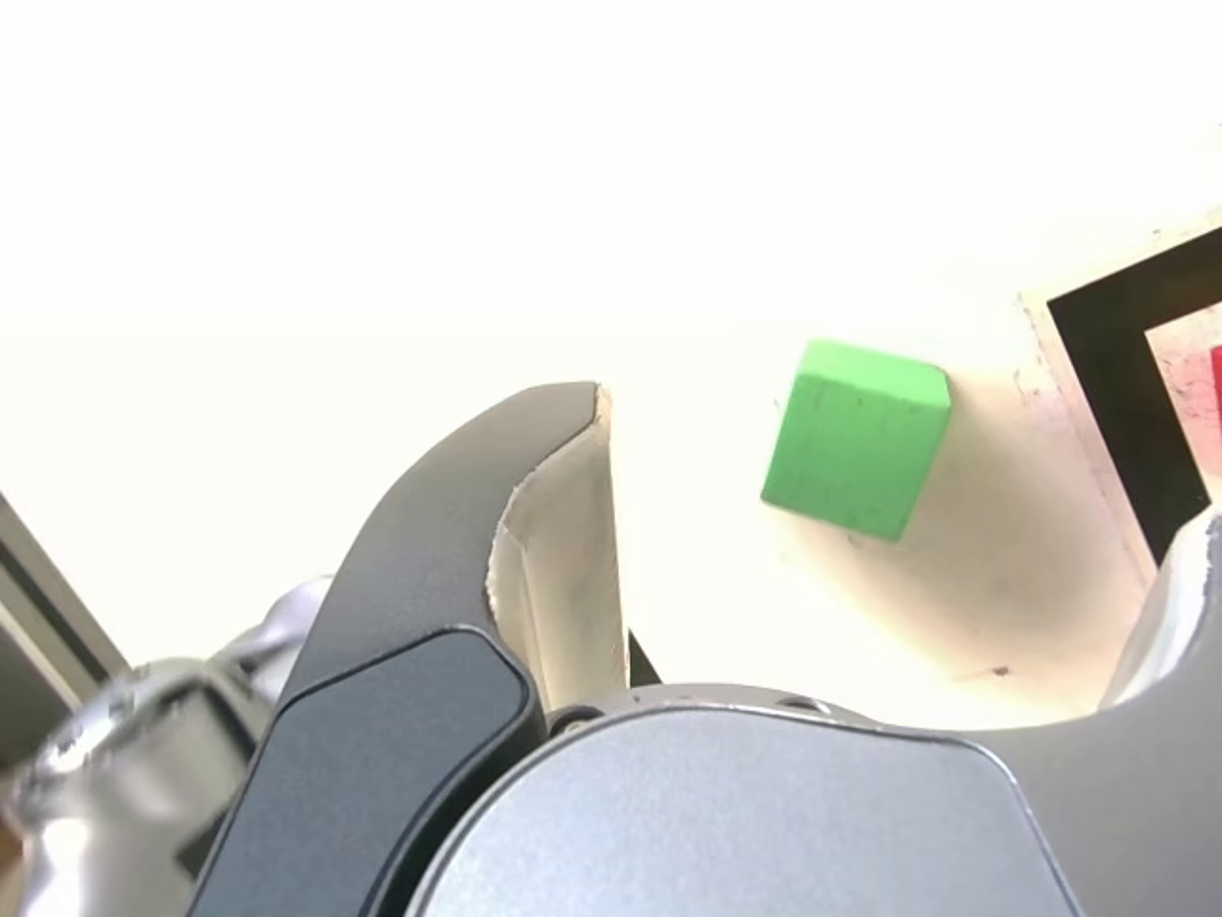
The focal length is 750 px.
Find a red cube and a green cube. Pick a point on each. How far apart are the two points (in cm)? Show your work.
Red cube: at (1217, 405), depth ~ 19.9 cm
Green cube: at (856, 438), depth ~ 19.3 cm
Offset in the image plane ~ 10.0 cm
Depth offset = 19.9 - 19.3 = 0.6 cm
Total distance = sqrt(offset in the image plane**2 + depth offset**2) = sqrt(10.0**2 + 0.6**2) = 10.0 cm
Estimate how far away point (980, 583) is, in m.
0.239
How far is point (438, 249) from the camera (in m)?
0.257
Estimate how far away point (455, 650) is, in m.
0.070
